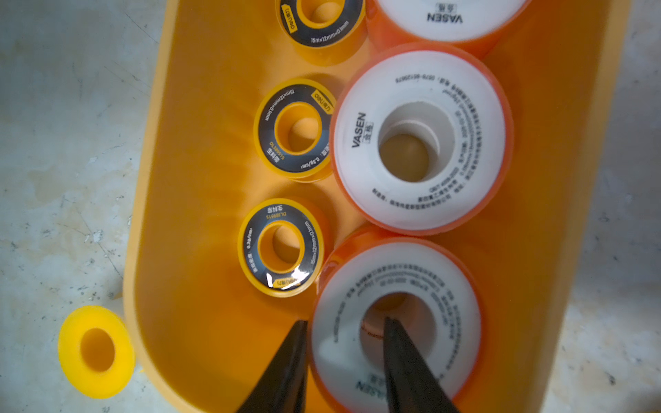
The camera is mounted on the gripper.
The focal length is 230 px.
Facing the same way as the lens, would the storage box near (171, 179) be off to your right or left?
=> left
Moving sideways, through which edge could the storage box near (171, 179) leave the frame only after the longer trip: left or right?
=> right
